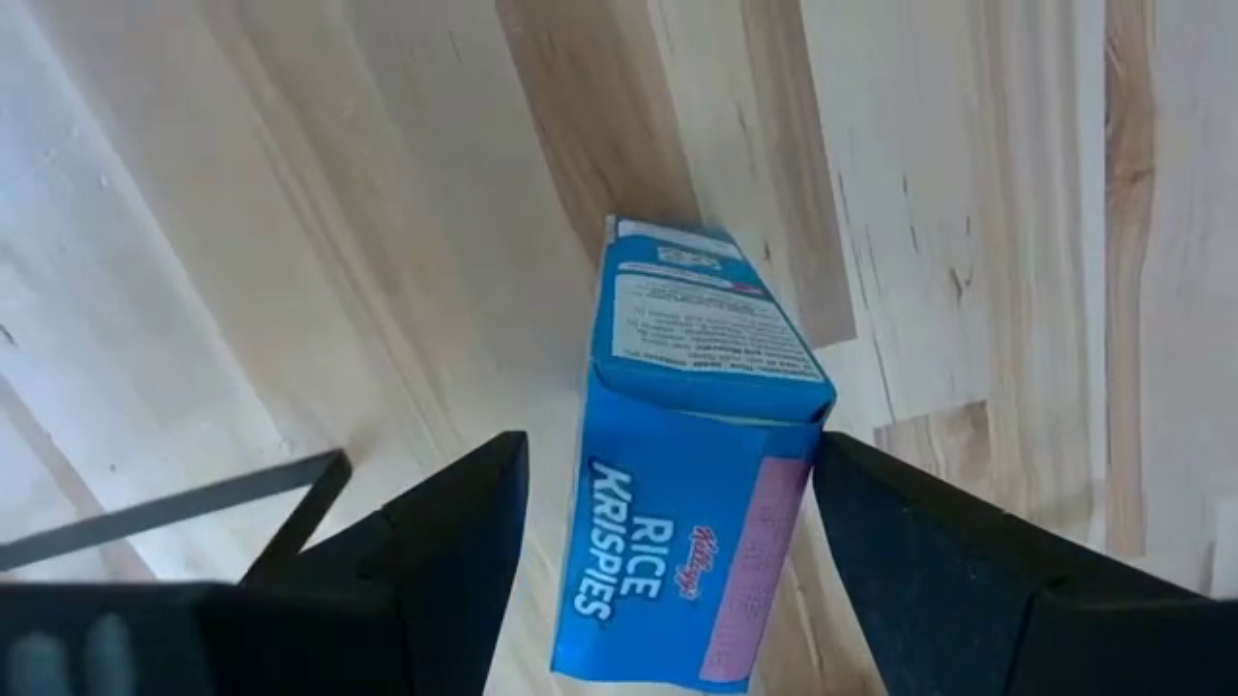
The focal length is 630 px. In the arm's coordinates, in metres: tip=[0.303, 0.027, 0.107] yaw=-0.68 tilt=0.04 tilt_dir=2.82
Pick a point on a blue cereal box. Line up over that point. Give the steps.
Blue cereal box: pixel (710, 389)
Spot straight below the gripper: (680, 462)
Error right in the image ≈ 0.005 m
Error up in the image ≈ 0.017 m
Image right, in the arm's axes = (cos(yaw), sin(yaw)) = (cos(-0.68), sin(-0.68)) = (0.778, -0.629)
Image up, in the arm's axes = (-sin(yaw), cos(yaw)) = (0.629, 0.778)
Move = error right × image right + error up × image up = 0.005 × (0.778, -0.629) + 0.017 × (0.629, 0.778) = (0.015, 0.010) m
Goal = tip + move = (0.303, 0.027) + (0.015, 0.010) = (0.318, 0.037) m
Length of the move = √(0.015² + 0.010²) = 0.018 m
Lined up before the move (within 0.02 m)? 0.018 < 0.02, so yes
